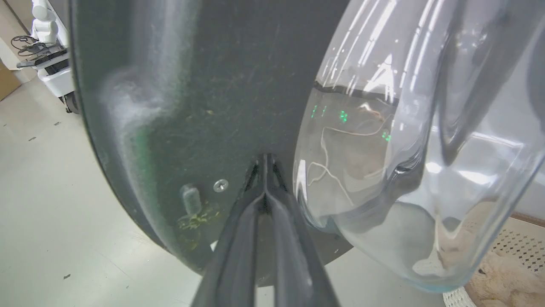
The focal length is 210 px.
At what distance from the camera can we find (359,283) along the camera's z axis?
50.2cm

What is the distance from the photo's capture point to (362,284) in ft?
1.636

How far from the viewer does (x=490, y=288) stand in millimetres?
356

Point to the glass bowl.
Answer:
[404, 170]

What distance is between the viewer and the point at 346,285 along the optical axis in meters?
0.505

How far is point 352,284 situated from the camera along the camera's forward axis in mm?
503

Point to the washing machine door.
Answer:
(182, 97)
